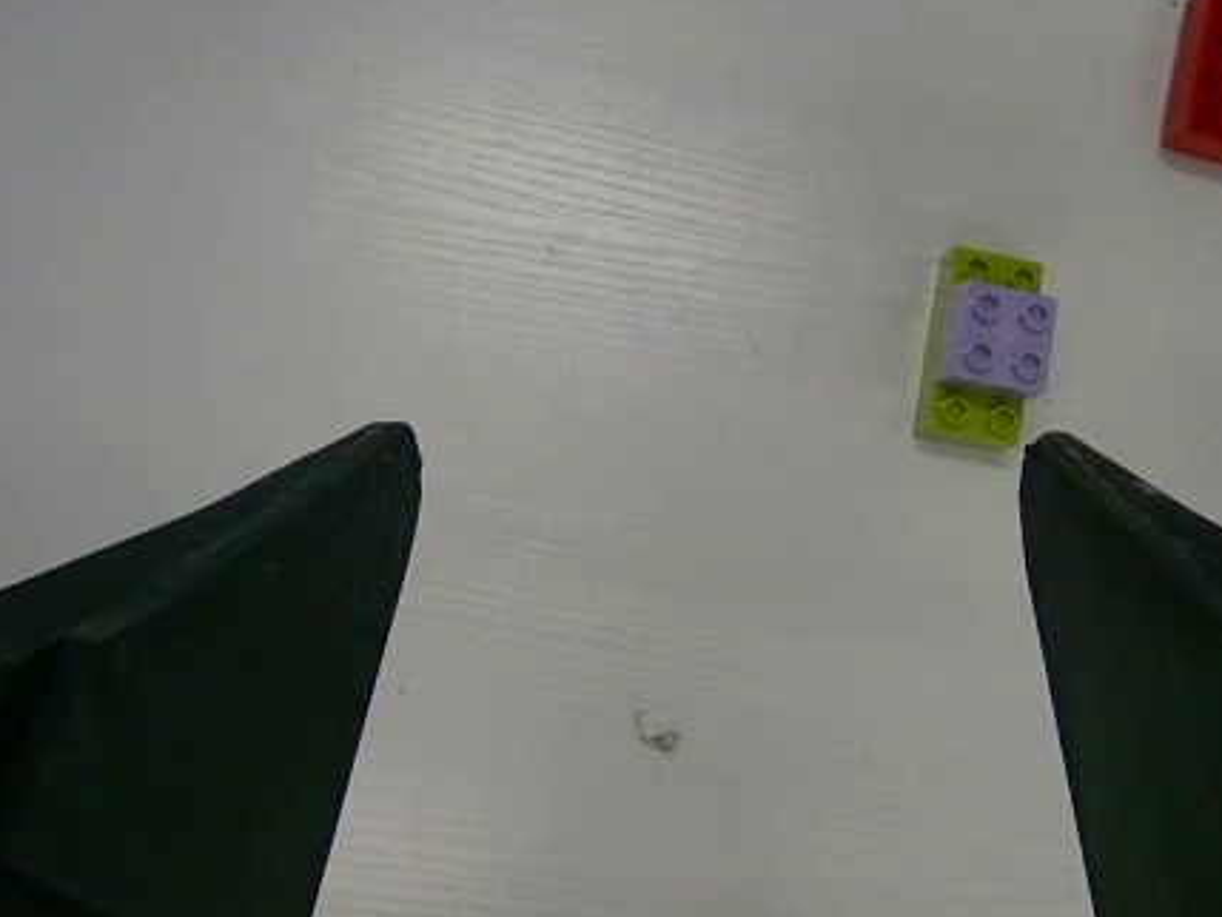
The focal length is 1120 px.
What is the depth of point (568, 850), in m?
0.346
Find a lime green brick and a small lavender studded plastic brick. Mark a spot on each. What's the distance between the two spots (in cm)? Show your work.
Lime green brick: pixel (955, 414), depth ≈ 36.6 cm
Small lavender studded plastic brick: pixel (1001, 328), depth ≈ 35.4 cm
Gap in the image plane ≈ 3.1 cm
Depth gap = 36.6 − 35.4 = 1.2 cm
Total distance = √(gap in the image plane² + depth gap²) = √(3.1² + 1.2²) = 3.3 cm
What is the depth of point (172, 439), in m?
0.355
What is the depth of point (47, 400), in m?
0.353
